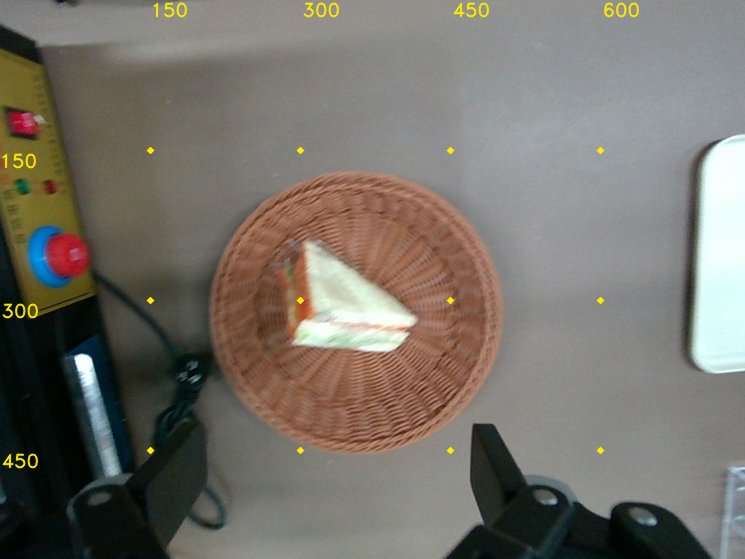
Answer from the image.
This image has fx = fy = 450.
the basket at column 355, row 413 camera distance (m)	0.515
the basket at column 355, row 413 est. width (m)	0.295
